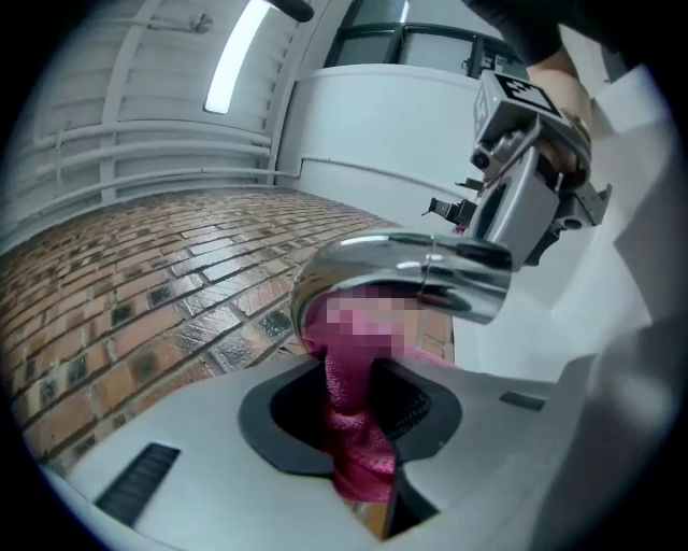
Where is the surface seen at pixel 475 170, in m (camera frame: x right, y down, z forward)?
(0.958, -0.752, 0.883)

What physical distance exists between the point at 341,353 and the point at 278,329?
0.560ft

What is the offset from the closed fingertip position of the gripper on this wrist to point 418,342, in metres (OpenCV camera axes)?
(0.127, 0.076, 0.161)

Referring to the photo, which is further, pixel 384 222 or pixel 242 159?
pixel 242 159

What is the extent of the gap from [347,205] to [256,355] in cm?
151.5

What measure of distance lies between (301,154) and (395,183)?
3.533 ft

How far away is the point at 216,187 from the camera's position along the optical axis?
3.262 ft

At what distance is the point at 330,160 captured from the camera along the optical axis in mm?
1393

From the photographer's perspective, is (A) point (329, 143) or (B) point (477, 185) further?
(A) point (329, 143)

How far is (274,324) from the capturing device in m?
0.23

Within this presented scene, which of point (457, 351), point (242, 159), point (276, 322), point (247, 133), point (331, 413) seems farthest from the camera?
point (242, 159)

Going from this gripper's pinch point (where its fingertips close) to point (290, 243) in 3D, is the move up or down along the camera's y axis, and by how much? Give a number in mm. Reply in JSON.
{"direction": "up", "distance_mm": 142}

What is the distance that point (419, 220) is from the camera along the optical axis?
124.5 cm

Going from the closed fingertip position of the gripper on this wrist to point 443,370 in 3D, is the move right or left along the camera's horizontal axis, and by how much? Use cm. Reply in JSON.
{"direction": "right", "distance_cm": 4.1}

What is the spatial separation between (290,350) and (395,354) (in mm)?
164

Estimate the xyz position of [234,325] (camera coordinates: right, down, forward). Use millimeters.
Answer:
(-161, 77, 204)

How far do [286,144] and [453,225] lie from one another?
1.94 metres

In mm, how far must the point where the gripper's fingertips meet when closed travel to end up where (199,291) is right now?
290

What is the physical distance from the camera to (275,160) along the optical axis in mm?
1584

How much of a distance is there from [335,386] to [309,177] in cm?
187.4

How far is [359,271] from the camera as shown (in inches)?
3.17

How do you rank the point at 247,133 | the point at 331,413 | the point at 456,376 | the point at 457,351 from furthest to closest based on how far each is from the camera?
1. the point at 247,133
2. the point at 457,351
3. the point at 331,413
4. the point at 456,376

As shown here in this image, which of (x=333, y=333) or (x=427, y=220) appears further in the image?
(x=427, y=220)

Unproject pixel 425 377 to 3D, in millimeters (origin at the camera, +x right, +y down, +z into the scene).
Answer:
(38, 50, 65)

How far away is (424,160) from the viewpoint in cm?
106.5

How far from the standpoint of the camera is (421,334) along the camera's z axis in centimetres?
29.4

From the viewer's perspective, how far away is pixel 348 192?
1.44 m
